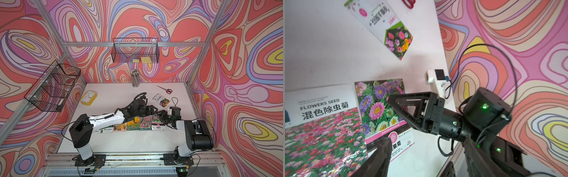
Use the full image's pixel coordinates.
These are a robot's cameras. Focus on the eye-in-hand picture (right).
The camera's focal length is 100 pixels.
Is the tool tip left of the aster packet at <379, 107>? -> No.
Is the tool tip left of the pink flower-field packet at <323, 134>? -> No.
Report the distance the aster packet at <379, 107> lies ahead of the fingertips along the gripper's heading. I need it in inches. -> ~4.6 inches.
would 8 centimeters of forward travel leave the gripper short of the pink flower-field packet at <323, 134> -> No.
